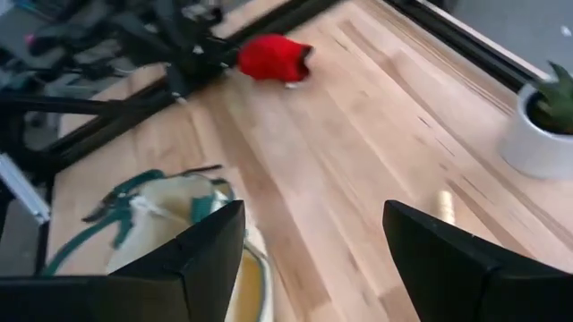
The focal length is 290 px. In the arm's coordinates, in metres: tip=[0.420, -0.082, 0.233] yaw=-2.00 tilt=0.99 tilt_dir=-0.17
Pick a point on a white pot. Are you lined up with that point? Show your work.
White pot: pixel (543, 134)
Spot straight below the gripper: (388, 299)
Gap right in the image ≈ 0.164 m
Gap up in the image ≈ 0.119 m
Image right, in the arm's axes = (cos(yaw), sin(yaw)) = (cos(-2.00), sin(-2.00)) = (-0.416, -0.909)
Image up, in the arm's axes = (-sin(yaw), cos(yaw)) = (0.909, -0.416)
Move = gap right * image right + gap up * image up = 0.164 * (-0.416, -0.909) + 0.119 * (0.909, -0.416) = (0.040, -0.199) m
Goal = tip + move = (0.420, -0.082) + (0.040, -0.199) = (0.460, -0.281) m
Length of the move = sqrt(0.040^2 + (-0.199)^2) = 0.203 m
Lined up (within 0.02 m)? 0.203 >= 0.02, so no
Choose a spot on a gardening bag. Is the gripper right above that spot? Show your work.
Gardening bag: pixel (170, 223)
Spot straight below the gripper: (388, 299)
Gap right in the image ≈ -0.183 m
Gap up in the image ≈ 0.061 m
Image right, in the arm's axes = (cos(yaw), sin(yaw)) = (cos(-2.00), sin(-2.00)) = (-0.416, -0.909)
Image up, in the arm's axes = (-sin(yaw), cos(yaw)) = (0.909, -0.416)
Move = gap right * image right + gap up * image up = -0.183 * (-0.416, -0.909) + 0.061 * (0.909, -0.416) = (0.132, 0.141) m
Goal = tip + move = (0.420, -0.082) + (0.132, 0.141) = (0.552, 0.059) m
Length of the move = sqrt(0.132^2 + 0.141^2) = 0.193 m
Lined up (within 0.02 m)? 0.193 >= 0.02, so no
